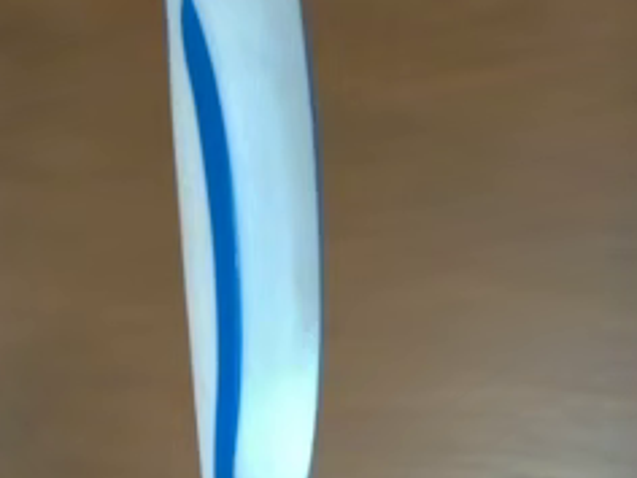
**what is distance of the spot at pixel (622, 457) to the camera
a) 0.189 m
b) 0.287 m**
a

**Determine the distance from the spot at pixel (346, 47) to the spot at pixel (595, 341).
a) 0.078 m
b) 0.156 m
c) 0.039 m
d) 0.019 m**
a

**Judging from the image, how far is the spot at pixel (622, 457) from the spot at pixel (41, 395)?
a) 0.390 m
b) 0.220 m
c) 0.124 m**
c

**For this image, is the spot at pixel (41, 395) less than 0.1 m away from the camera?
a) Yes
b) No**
b

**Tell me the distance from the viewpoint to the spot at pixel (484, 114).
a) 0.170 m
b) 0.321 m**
a

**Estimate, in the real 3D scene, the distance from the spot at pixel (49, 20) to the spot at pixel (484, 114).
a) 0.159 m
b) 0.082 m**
b

